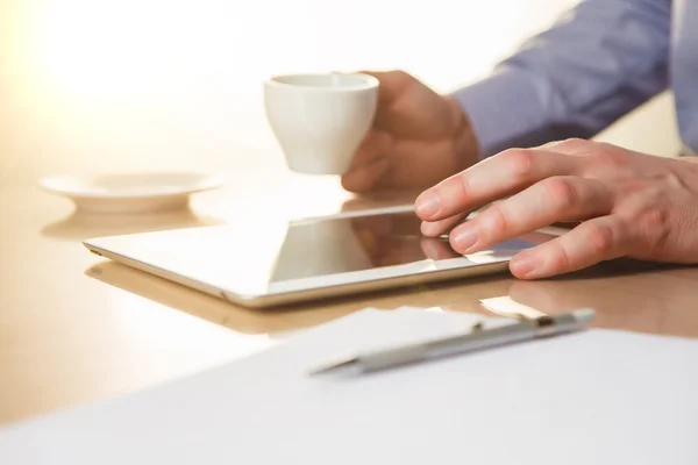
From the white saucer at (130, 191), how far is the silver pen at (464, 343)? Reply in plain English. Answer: The distance is about 37.7 centimeters.
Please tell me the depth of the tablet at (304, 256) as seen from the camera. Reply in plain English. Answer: It's about 78.8 centimeters away.
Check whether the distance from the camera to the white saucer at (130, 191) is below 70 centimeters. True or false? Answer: false
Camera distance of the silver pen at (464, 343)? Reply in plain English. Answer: About 66.0 centimeters.
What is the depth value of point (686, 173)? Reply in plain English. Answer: Its depth is about 87.4 centimeters.
